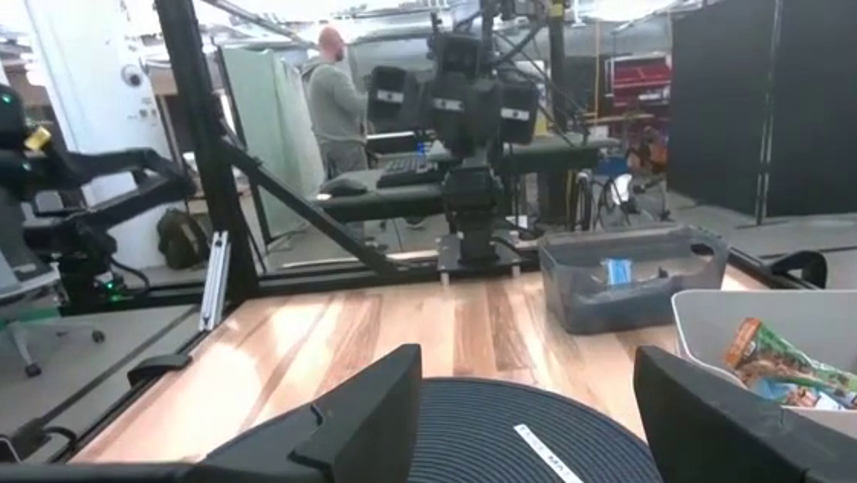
required lateral move for the grey bin at (595, 306): right
depth to the grey bin at (595, 306): 53 cm
